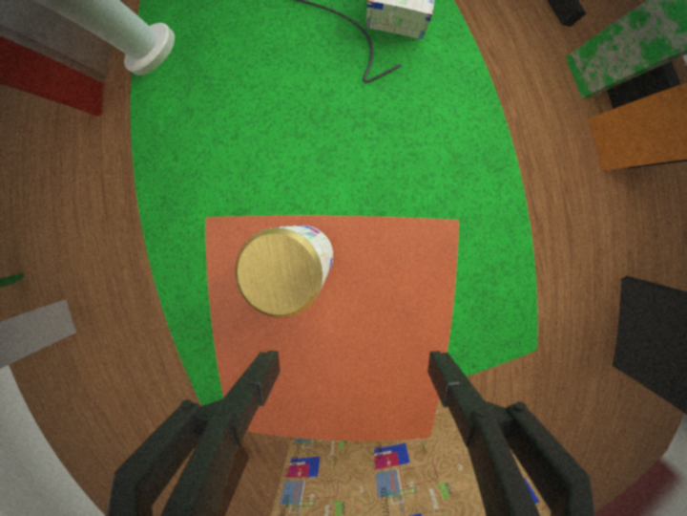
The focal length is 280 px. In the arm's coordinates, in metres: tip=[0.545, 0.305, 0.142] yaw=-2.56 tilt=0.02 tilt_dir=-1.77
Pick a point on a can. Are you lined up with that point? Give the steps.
Can: at (283, 269)
Spot straight below the gripper: (352, 283)
Offset right in the picture ≈ -0.048 m
Offset up in the picture ≈ 0.036 m
Picture right, in the arm's axes = (cos(yaw), sin(yaw)) = (cos(-2.56), sin(-2.56)) = (-0.836, -0.549)
Picture up, in the arm's axes = (-sin(yaw), cos(yaw)) = (0.549, -0.836)
Move = offset right * picture right + offset up * picture up = -0.048 * (-0.836, -0.549) + 0.036 * (0.549, -0.836) = (0.060, -0.004) m
New position = tip + move = (0.545, 0.305) + (0.060, -0.004) = (0.605, 0.301) m
Length of the move = sqrt(0.060^2 + (-0.004)^2) = 0.060 m
Lined up (within 0.02 m)? 0.060 >= 0.02, so no
